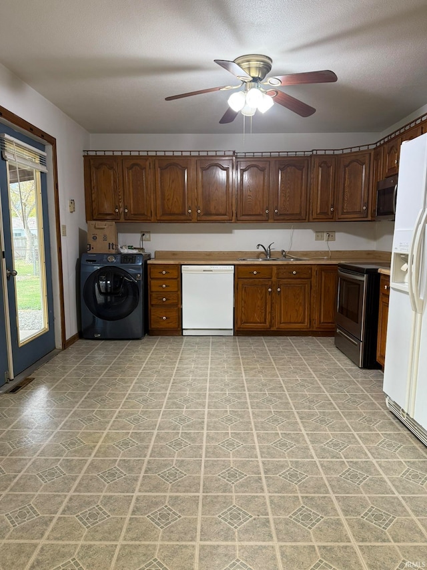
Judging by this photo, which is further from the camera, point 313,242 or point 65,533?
point 313,242

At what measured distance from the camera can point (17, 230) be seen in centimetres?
308

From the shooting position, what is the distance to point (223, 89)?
2.44 meters

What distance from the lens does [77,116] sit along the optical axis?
3.98m

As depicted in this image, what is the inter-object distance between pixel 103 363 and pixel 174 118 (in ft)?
8.80

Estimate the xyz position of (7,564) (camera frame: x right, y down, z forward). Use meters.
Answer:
(-0.76, 1.03, 1.35)

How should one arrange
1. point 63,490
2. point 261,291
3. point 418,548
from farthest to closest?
point 261,291
point 63,490
point 418,548

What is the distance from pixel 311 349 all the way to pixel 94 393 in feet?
7.41

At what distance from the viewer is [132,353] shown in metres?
3.79

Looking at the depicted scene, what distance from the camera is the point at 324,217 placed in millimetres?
4477

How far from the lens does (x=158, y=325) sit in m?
4.38

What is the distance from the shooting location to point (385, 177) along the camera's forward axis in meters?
3.89

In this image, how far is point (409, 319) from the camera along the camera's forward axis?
2.24 meters

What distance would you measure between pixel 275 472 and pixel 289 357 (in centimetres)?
187

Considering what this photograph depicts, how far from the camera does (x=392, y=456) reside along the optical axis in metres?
2.02

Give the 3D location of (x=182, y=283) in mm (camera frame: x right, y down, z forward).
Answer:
(-366, -16, 4324)

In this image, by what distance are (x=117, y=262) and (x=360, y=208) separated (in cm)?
288

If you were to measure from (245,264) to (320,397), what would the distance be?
1922 millimetres

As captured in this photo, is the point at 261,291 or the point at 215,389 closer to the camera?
the point at 215,389

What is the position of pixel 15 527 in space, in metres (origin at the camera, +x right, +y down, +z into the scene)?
(-0.82, 1.00, 1.52)

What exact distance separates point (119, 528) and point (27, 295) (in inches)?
92.9

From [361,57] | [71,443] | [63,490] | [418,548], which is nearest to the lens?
[418,548]

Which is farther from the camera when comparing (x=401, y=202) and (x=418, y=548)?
(x=401, y=202)
